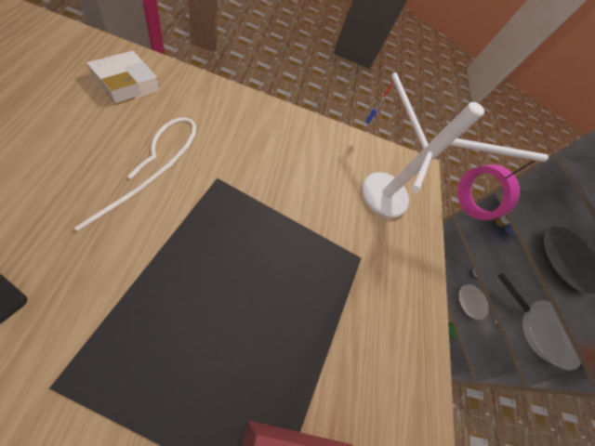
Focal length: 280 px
Q: Please compute the straight-line distance between the box at column 124, row 77 and pixel column 459, row 192. Use meters.
A: 0.657 m.
Q: Could you estimate how far the box at column 124, row 77 is from the camera? Use meters.
A: 0.487 m.
Q: What's the distance from my viewpoint to pixel column 466, row 115? Use meters.
A: 0.376 m.
Q: Estimate, in the real 3D scene, the distance from pixel column 491, row 380 to pixel column 466, row 115. Use meters.
A: 1.220 m.
Q: Let me know whether pixel column 118, row 70 is farther from the camera than 1 m.
A: No.
